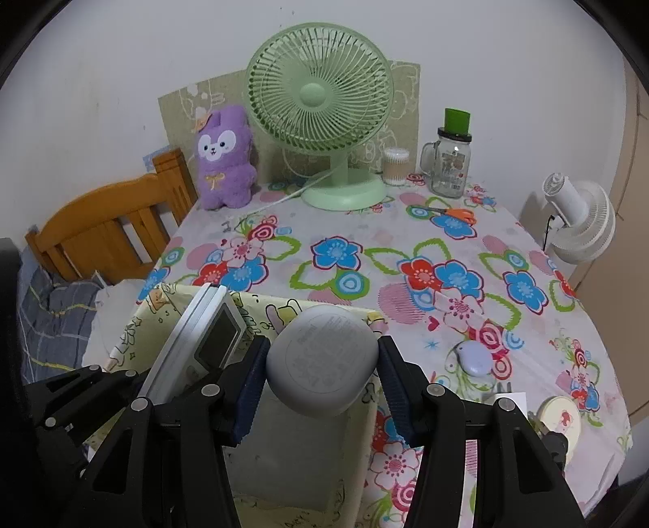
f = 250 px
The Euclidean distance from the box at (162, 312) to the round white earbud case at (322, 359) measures 0.171 meters.
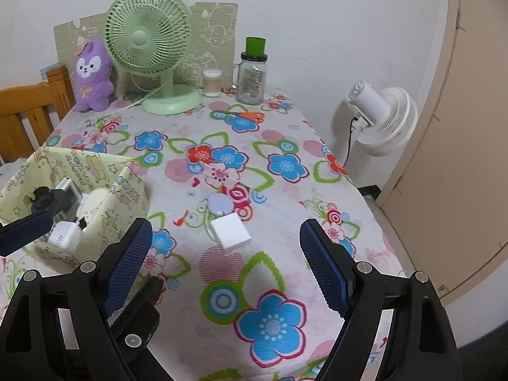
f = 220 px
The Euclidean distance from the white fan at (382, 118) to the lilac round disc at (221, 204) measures 0.667 meters.
